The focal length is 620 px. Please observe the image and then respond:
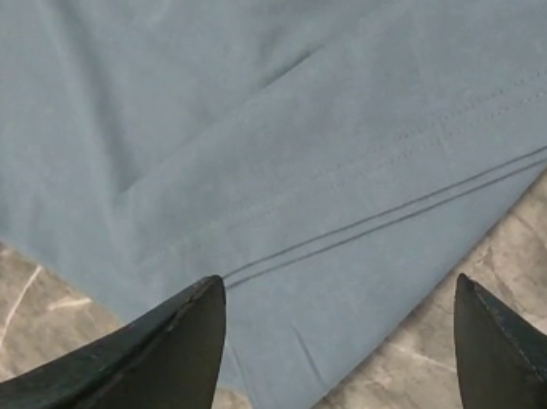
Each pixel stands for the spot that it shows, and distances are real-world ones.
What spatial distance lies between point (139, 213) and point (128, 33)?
0.262 ft

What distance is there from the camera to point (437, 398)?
245 mm

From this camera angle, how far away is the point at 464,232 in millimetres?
227

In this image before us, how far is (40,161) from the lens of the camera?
1.048 ft

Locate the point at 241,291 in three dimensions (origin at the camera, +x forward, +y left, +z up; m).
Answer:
(0.279, 0.014, -0.038)

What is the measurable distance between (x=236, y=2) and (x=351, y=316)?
13.5 cm

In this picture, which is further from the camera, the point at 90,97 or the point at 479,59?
the point at 90,97

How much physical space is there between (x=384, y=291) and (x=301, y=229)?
43mm

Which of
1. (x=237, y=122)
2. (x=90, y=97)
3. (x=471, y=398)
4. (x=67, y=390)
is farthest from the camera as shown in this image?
(x=90, y=97)

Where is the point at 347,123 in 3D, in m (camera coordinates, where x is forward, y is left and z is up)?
(0.241, -0.029, 0.031)

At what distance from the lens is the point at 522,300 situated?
0.727 ft

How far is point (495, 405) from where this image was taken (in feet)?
0.311

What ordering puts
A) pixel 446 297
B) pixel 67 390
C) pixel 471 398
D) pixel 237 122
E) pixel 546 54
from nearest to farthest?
pixel 67 390, pixel 471 398, pixel 546 54, pixel 446 297, pixel 237 122

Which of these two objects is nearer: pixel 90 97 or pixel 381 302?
pixel 381 302

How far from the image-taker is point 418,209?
9.21 inches

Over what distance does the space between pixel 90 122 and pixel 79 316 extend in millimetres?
100

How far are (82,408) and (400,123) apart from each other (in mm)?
177

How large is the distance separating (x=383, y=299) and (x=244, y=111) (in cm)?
9.6

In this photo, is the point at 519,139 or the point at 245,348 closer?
the point at 519,139

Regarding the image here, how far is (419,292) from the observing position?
238 millimetres

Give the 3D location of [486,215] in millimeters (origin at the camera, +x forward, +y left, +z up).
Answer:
(222, -78, -4)

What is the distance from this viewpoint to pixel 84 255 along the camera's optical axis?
31.7cm

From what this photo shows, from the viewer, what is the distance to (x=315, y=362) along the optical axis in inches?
10.41
